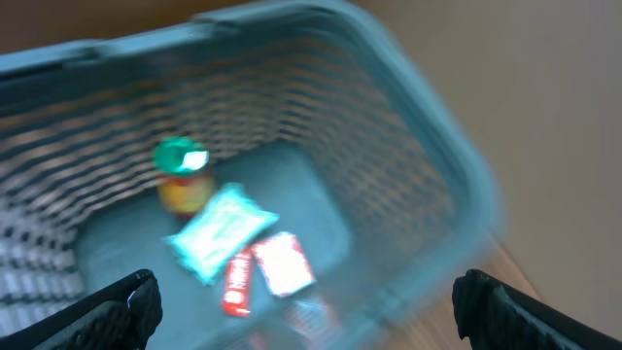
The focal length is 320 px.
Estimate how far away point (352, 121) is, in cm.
40.7
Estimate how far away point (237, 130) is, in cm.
44.5
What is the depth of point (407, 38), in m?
0.603
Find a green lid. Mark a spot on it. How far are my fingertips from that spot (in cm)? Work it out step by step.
Where the fingertips would meet: pixel (308, 287), depth ≈ 9.5 cm
Green lid: pixel (180, 155), depth ≈ 32.2 cm
Ahead = object depth - fingertip depth = 32.2 - 9.5 = 22.7 cm
Right of the fingertips ≈ -13.4 cm
Down from the fingertips ≈ -5.5 cm
Distance = √(ahead² + right² + down²) = √(22.7² + (-13.4)² + (-5.5)²) = 26.9 cm
